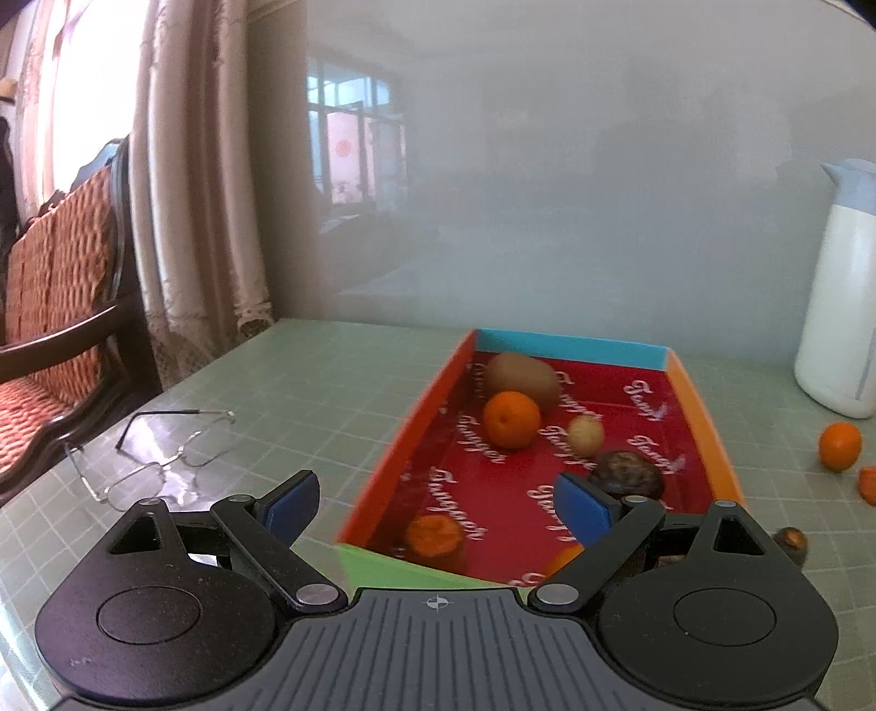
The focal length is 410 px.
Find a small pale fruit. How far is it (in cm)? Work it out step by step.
Location: (585, 433)
Endpoints: (585, 415), (585, 458)
Apparent span = 458 - 415 = 43 px
True span ≈ 2.8 cm
Distance from the camera = focal length × true span / apparent span = 410 × 2.8 / 43 = 26.7 cm
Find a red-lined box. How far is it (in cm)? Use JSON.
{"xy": [707, 421], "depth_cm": 19.7}
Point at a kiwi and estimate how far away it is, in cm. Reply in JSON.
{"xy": [523, 376], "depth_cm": 29.2}
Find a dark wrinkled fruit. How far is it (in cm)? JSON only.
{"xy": [628, 475], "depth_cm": 20.6}
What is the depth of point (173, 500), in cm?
23.0
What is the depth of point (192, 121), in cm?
43.2
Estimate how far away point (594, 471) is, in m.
0.224
